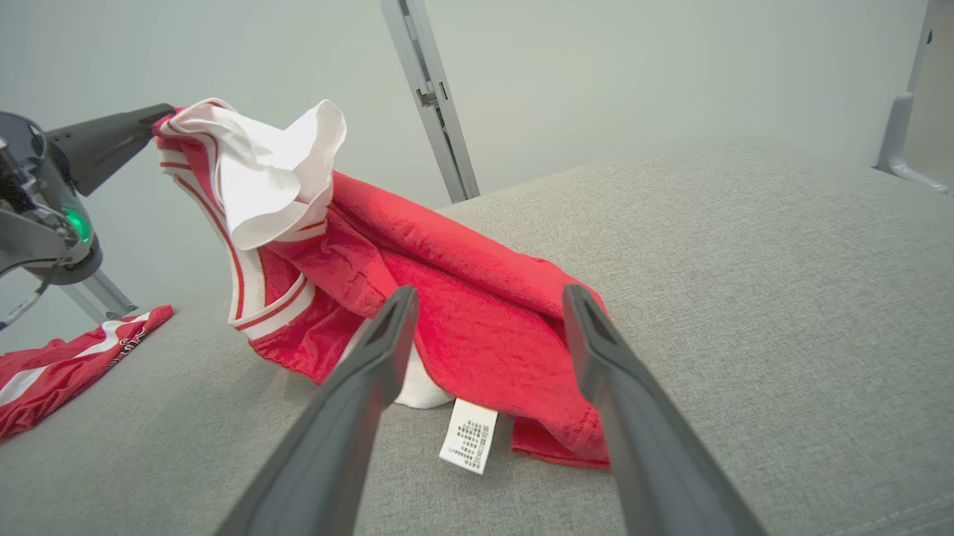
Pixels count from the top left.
Query: Hey, how wide's the white printed label at pixel x=465, y=449? Give it in millimetres. Answer in a sentence.
Result: A gripper closing on the white printed label at pixel x=465, y=449 needs an opening of about 24 mm.
Query: Can you tell how far the white printed label at pixel x=465, y=449 is from the camera? Give it in millimetres. Answer in a sentence.
Result: The white printed label at pixel x=465, y=449 appears at a camera distance of 198 mm.
Query: Between the garment at pixel x=362, y=243 and the white printed label at pixel x=465, y=449, what's the distance? Give it in millimetres. Answer in a sentence.
Result: In the real scene, the garment at pixel x=362, y=243 and the white printed label at pixel x=465, y=449 are separated by 139 mm, point to point.
